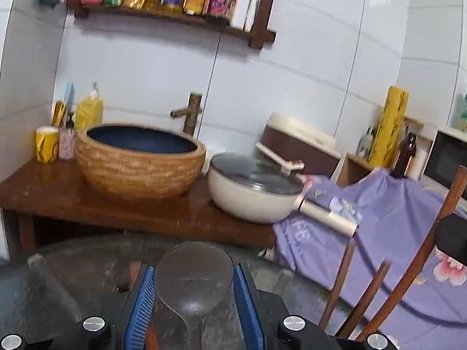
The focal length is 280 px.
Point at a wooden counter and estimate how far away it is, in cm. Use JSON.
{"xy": [49, 192], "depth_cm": 69.0}
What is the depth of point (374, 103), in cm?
108.6
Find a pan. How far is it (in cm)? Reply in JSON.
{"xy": [254, 192], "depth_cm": 70.3}
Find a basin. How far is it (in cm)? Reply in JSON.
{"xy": [141, 164], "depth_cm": 66.0}
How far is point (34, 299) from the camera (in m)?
0.372
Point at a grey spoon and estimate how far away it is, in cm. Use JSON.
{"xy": [194, 280], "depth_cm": 12.8}
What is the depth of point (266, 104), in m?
1.057
